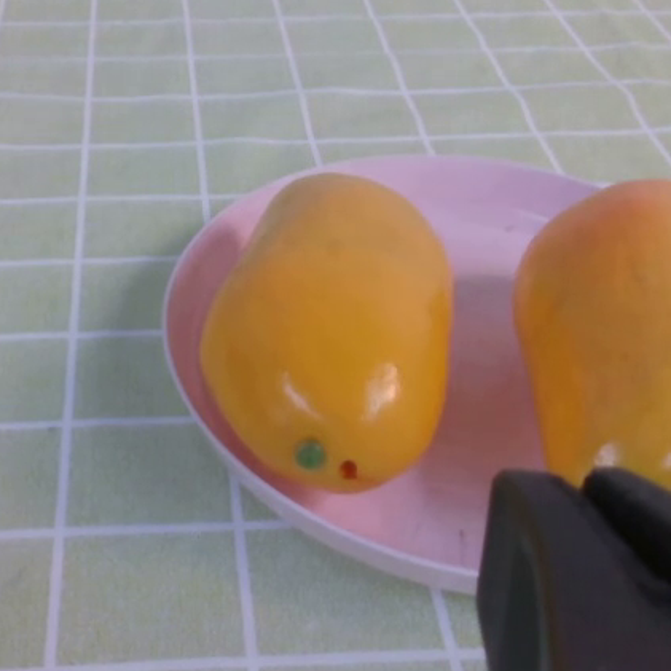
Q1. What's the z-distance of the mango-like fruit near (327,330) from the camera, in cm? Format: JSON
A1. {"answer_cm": 23.1}

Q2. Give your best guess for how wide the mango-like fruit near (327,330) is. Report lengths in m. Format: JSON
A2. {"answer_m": 0.064}

